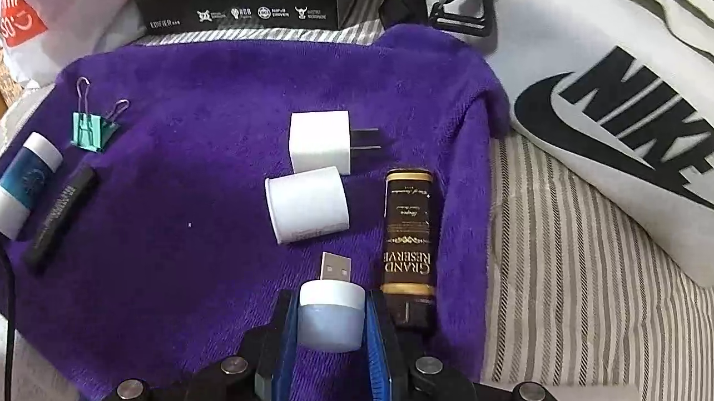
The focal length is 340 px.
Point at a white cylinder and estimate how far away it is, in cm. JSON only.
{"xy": [308, 204], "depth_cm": 13.7}
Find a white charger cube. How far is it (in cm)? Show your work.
Position in the image: (322, 141)
Opposite edges: (288, 143), (350, 143)
Size in pixels = 350 - 288 = 62 px
Physical size ≈ 2.9 cm
Distance from the camera = focal length · physical size / size in pixels = 340 · 2.9 / 62 = 15.9 cm
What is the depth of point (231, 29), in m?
0.279
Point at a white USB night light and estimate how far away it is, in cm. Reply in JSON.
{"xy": [331, 314], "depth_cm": 10.8}
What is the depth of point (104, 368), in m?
0.127
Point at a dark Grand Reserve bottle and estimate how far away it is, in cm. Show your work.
Position in the image: (409, 244)
Opposite edges: (382, 250), (434, 252)
Size in pixels = √((434 - 382)² + (252 - 250)²) = 52 px
Physical size ≈ 2.2 cm
Distance from the camera = focal length · physical size / size in pixels = 340 · 2.2 / 52 = 14.4 cm
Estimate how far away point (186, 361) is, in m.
0.130
